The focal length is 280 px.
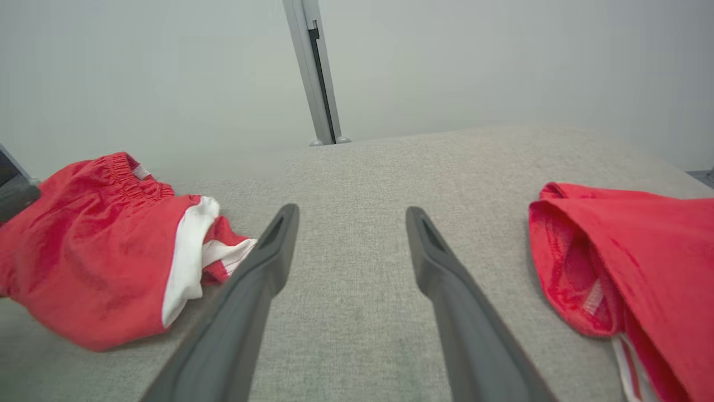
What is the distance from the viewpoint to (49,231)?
21.4cm

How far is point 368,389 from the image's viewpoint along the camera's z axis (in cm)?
14.0

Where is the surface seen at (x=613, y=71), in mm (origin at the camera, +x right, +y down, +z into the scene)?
(544, -266, 551)

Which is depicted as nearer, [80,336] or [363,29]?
[80,336]

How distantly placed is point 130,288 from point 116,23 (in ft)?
2.224

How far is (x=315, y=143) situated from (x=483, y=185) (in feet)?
1.679

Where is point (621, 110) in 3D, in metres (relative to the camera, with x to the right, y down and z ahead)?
(0.603, -0.196, 0.595)

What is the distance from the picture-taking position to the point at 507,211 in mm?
228

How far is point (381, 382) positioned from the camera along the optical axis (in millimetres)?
142

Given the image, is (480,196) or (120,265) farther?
(480,196)

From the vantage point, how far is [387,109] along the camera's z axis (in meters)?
0.649

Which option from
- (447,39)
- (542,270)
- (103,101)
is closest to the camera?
(542,270)

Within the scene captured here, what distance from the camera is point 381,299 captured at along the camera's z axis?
17.8cm

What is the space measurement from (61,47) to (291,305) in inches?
33.52

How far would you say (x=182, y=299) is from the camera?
16.8 centimetres

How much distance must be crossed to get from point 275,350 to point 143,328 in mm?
84

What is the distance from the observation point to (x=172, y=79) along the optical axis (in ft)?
2.043

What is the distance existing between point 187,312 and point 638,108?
0.899 m

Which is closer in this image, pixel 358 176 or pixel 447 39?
pixel 358 176

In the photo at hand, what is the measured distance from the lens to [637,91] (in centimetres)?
56.8

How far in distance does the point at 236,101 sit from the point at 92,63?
1.106ft

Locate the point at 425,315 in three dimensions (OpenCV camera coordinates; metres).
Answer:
(0.043, 0.072, 0.166)

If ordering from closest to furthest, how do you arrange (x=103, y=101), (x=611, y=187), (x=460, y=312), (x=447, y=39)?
(x=460, y=312)
(x=611, y=187)
(x=447, y=39)
(x=103, y=101)
